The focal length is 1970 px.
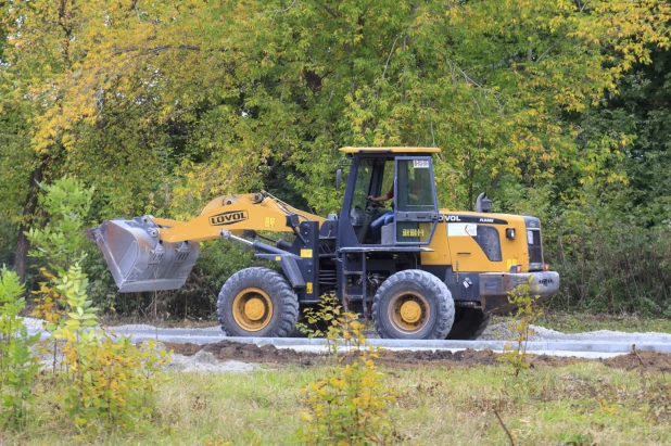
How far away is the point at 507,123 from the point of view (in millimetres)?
40656

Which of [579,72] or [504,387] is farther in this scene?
[579,72]

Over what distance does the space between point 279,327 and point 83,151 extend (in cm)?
2159

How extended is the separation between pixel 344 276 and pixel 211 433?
14926 millimetres

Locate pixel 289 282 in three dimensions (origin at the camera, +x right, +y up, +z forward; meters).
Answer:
(-0.70, -0.90, 29.75)

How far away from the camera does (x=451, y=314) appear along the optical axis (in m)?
27.5

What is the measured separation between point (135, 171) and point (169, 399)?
34.7 metres

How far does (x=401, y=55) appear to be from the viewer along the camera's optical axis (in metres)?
40.8

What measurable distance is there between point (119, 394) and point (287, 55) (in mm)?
28298

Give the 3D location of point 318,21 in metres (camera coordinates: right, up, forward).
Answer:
(-0.37, 4.41, 43.00)

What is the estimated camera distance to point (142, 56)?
1777 inches

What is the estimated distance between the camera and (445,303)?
27.4 meters

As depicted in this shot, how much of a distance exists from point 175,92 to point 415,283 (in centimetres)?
1926

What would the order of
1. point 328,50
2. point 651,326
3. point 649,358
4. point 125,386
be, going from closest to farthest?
point 125,386 < point 649,358 < point 651,326 < point 328,50

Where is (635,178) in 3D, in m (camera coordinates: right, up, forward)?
(7.95, 1.18, 52.12)

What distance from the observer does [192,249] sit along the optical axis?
32.5 metres

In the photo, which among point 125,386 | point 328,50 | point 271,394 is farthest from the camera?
point 328,50

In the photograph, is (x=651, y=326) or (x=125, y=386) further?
(x=651, y=326)

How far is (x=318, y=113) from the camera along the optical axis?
144 feet

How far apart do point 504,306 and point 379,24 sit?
584 inches

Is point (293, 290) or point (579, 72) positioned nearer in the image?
point (293, 290)

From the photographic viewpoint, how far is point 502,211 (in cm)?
4631

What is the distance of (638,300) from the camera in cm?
4050
